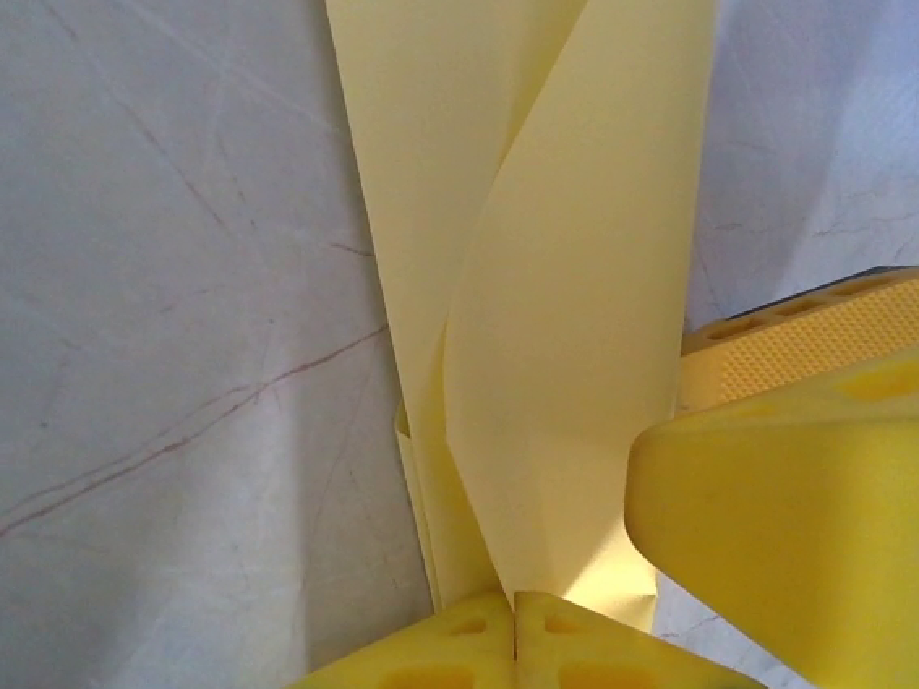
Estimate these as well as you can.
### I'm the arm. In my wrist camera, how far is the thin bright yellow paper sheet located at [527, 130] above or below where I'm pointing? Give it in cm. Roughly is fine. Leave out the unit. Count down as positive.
-7

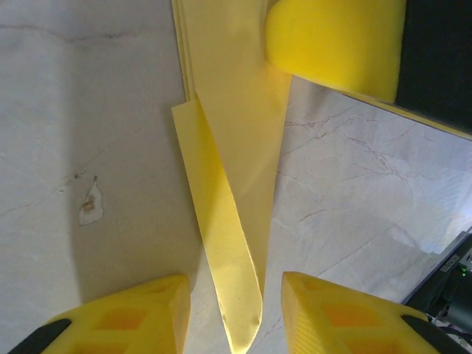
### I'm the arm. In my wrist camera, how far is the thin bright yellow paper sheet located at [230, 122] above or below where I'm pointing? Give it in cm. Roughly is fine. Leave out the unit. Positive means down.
-5

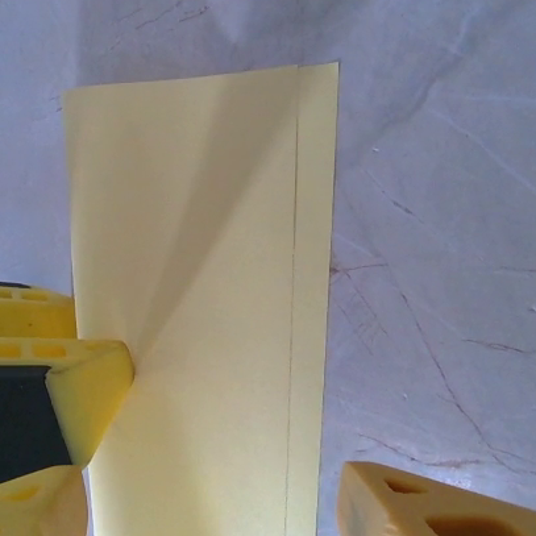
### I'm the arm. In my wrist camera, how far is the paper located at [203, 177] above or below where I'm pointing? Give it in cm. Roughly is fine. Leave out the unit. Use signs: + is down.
-4

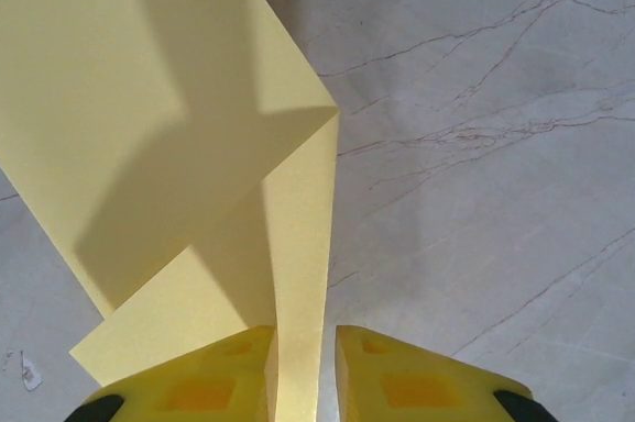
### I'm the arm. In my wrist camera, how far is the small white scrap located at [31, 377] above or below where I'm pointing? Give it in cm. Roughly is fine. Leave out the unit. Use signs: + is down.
3

